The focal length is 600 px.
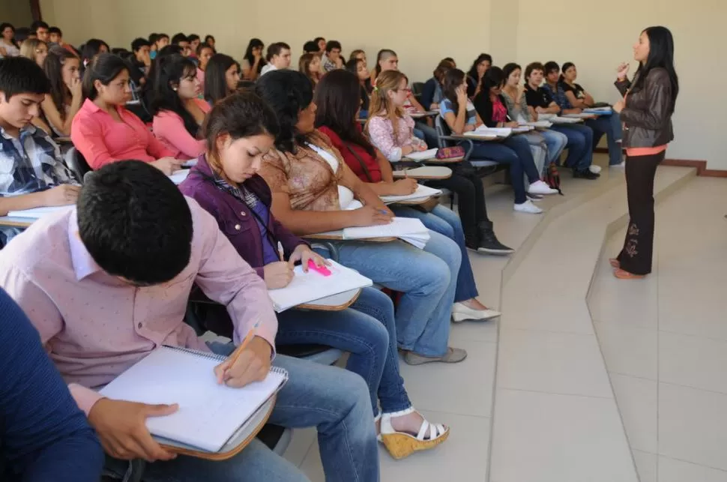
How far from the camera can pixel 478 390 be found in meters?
2.04

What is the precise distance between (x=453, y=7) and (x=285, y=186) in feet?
19.2

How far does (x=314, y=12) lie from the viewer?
25.1 ft

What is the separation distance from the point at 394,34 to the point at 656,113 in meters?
4.97

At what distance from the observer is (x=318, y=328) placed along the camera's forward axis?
4.90 feet

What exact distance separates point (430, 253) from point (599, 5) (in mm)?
5567

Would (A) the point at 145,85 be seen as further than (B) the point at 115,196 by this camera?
Yes

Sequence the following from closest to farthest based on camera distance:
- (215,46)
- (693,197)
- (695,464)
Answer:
(695,464)
(693,197)
(215,46)

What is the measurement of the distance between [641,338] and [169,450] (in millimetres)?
2293

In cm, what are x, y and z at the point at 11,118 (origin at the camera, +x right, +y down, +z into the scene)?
(-115, -40, 197)

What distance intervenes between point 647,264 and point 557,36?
14.0ft

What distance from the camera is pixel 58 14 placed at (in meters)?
8.16

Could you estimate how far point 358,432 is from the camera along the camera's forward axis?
125cm

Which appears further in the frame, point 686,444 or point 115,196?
point 686,444

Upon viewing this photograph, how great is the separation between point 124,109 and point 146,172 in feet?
6.82

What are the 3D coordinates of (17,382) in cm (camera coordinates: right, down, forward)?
(-44, 18, 77)

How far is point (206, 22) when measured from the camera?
8.08m

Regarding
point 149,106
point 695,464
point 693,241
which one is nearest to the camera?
point 695,464

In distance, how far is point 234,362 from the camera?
1015 mm

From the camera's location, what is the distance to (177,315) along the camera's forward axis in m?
1.19

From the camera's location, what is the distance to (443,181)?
134 inches

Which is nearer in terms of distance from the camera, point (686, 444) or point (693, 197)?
point (686, 444)

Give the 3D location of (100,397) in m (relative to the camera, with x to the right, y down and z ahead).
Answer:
(-0.40, 0.24, 0.92)
